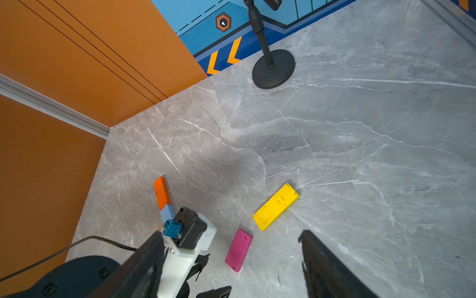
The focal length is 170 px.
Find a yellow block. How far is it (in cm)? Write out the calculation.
Position in the image: (286, 196)
Edge pixels: (257, 224), (293, 189)
Apparent span = sqrt((293 - 257)**2 + (224 - 189)**2) = 50 px
Physical span ~ 8.9 cm
Distance from the camera = focal length * physical span / apparent span = 170 * 8.9 / 50 = 30.3 cm
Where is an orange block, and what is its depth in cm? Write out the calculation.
Position in the image: (159, 184)
Edge pixels: (158, 178), (165, 206)
Apparent span = sqrt((165 - 158)**2 + (206 - 178)**2) = 29 px
Physical span ~ 8.0 cm
Distance from the camera = focal length * physical span / apparent span = 170 * 8.0 / 29 = 46.9 cm
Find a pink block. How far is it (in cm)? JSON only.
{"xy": [242, 242], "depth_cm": 30.8}
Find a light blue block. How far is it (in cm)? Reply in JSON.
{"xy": [167, 214], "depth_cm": 41.7}
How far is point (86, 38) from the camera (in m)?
0.496
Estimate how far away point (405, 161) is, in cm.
25.4
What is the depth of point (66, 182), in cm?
65.8
